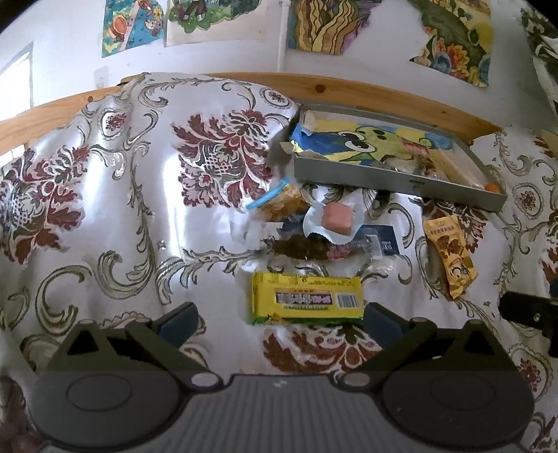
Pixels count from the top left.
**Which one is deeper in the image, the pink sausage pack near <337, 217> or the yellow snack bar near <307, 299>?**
The pink sausage pack

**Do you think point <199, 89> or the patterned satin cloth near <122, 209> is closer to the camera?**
The patterned satin cloth near <122, 209>

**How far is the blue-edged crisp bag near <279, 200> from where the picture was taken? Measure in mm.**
334 millimetres

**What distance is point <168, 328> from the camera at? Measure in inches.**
3.9 inches

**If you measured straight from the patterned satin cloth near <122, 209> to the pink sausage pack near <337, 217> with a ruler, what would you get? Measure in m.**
0.239 metres

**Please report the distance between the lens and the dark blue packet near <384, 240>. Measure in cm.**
26.8 centimetres

